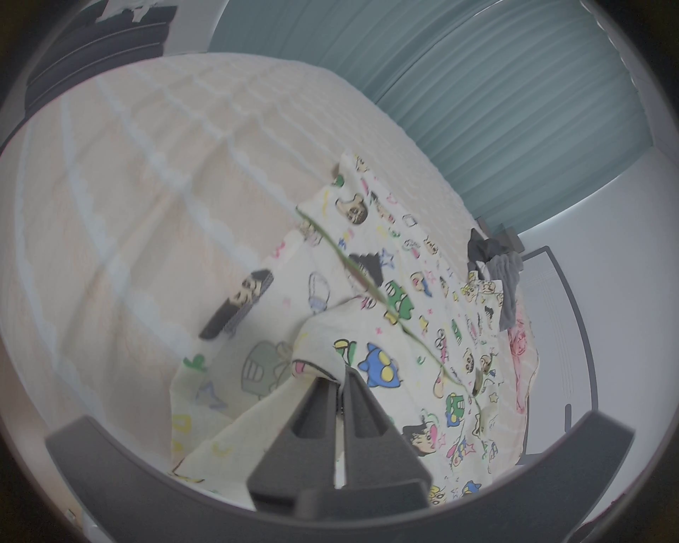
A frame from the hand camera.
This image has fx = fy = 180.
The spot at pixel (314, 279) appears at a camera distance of 158 mm.
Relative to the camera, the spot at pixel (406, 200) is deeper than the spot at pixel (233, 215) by 235 mm.
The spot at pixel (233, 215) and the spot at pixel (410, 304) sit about 215 mm from each other.
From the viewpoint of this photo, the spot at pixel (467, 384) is 248 mm away.
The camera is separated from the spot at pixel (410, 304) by 219 mm.
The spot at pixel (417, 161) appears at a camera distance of 687 mm.
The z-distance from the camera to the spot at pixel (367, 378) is 146 mm.
